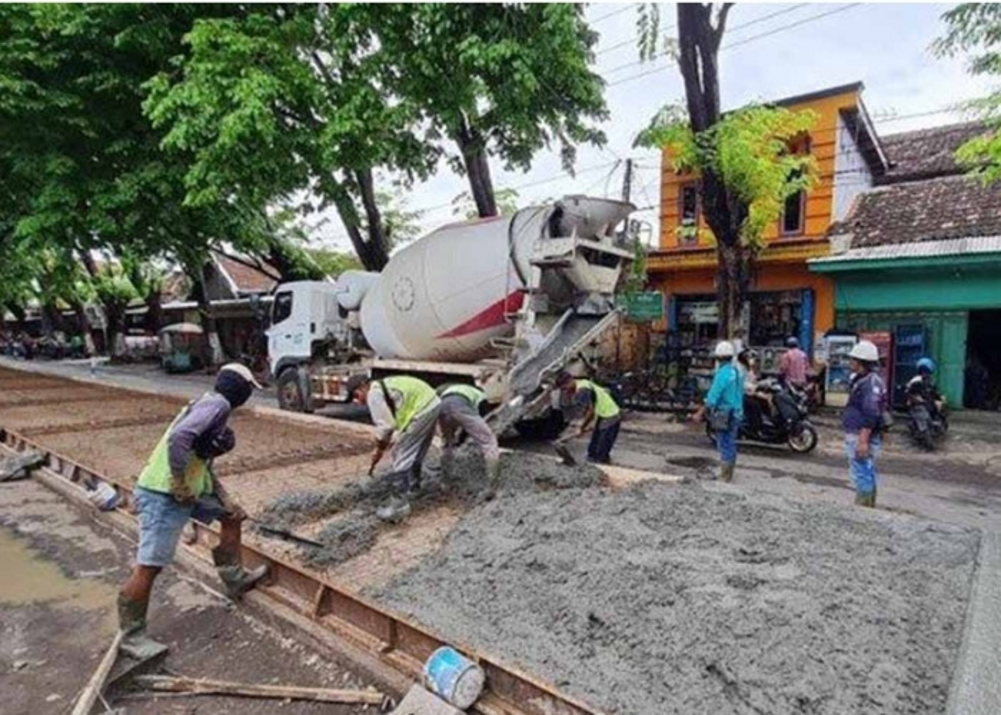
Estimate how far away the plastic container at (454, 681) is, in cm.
277.0
